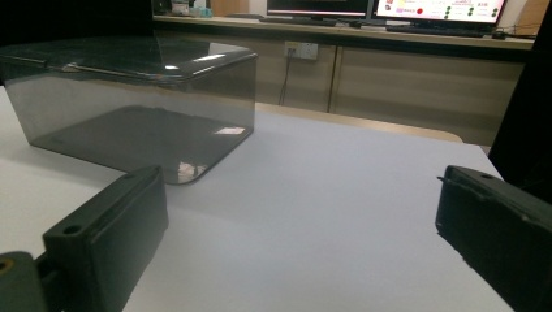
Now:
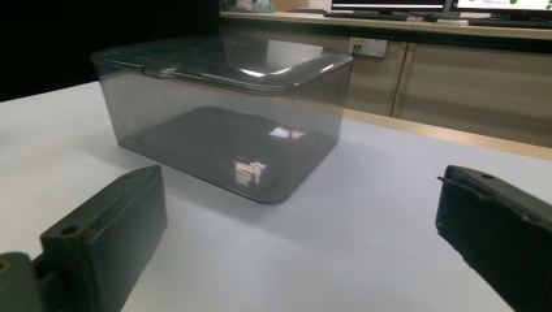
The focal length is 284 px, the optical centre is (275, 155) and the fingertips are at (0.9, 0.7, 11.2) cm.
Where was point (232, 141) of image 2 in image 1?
[148, 133]
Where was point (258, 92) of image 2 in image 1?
[156, 82]
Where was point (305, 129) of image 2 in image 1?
[211, 118]
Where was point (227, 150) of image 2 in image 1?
[143, 142]
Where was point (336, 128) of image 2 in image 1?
[250, 118]
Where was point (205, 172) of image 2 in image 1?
[122, 164]
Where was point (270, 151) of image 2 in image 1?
[177, 138]
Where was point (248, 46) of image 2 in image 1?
[171, 46]
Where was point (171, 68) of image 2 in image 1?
[74, 62]
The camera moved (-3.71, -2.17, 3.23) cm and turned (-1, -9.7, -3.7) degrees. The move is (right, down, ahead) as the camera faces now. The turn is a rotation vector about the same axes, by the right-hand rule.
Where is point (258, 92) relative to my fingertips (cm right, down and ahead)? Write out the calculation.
Match in image 1: (156, 82)
Lens distortion: small
Without the rotation = (156, 82) rotated by (1, 9.7, 3.7) degrees = (214, 75)
Shift in x = 214 - 258 = -44 px
Pixels from centre = 214 - 275 = -61 px
Depth = (focal length * move right - pixels from centre * move ahead) / shift = (284 * (-3.71) - (-61) * 3.23) / (-44) = (-1053.64 - (-197.03)) / (-44) = -856.61 / (-44) = 19.5 cm
Right of the camera = (x - centre x) * depth / focal length = (258 - 275) * 19.5 / 284 = -1.2 cm
Down from the camera = (y - centre y) * depth / focal length = (92 - 155) * 19.5 / 284 = -4.3 cm
From the fingertips = (right, down, depth) - fingertips = (-1.2, -4.3, 19.5) - (0.9, 0.7, 11.2) = (-2.1, -5.0, 8.3) cm
Between the fingers? no
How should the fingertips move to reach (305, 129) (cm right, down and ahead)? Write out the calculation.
Match in image 1: (211, 118)
Lens distortion: small
Without the rotation = (211, 118) rotated by (1, 9.7, 3.7) degrees = (263, 111)
Shift in x = 263 - 305 = -42 px
Pixels from centre = 263 - 275 = -12 px
Depth = (focal length * move right - pixels from centre * move ahead) / shift = (284 * (-3.71) - (-12) * 3.23) / (-42) = (-1053.64 - (-38.76)) / (-42) = -1014.88 / (-42) = 24.2 cm
Right of the camera = (x - centre x) * depth / focal length = (305 - 275) * 24.2 / 284 = 2.6 cm
Down from the camera = (y - centre y) * depth / focal length = (129 - 155) * 24.2 / 284 = -2.2 cm
From the fingertips = (right, down, depth) - fingertips = (2.6, -2.2, 24.2) - (0.9, 0.7, 11.2) = (1.7, -2.9, 13.0) cm
Between the fingers? no
